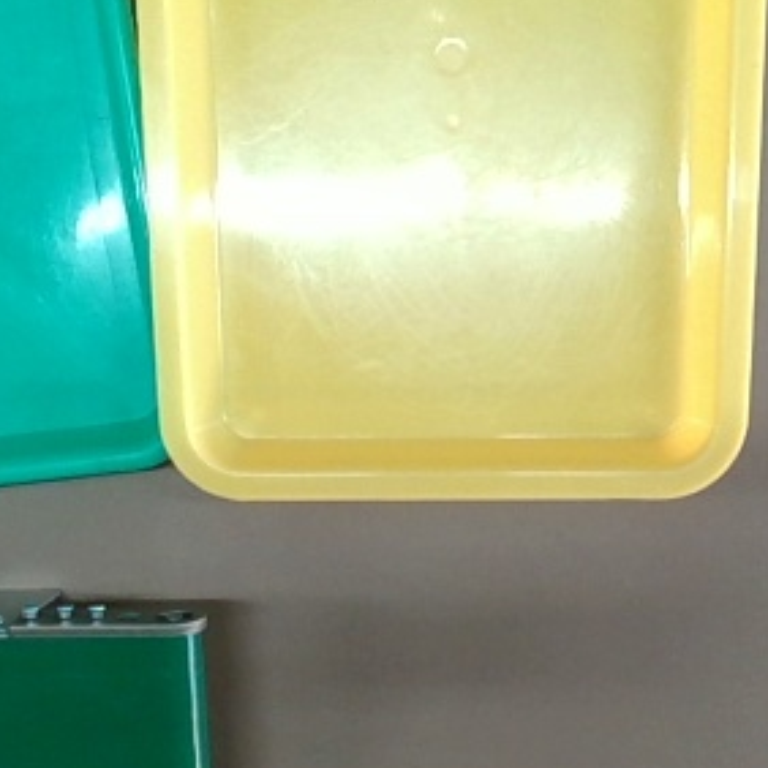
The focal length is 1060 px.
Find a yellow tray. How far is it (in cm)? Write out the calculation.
Pixel: (456, 83)
Opposite edges: (151, 174), (758, 174)
Size in the image = 758 − 151 = 607 px
True size ≈ 26.2 cm
Depth = focal length × true size / size in the image = 1060 × 26.2 / 607 = 45.8 cm
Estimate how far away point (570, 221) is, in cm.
48.2
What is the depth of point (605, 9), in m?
0.46
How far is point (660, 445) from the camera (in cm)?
49.4
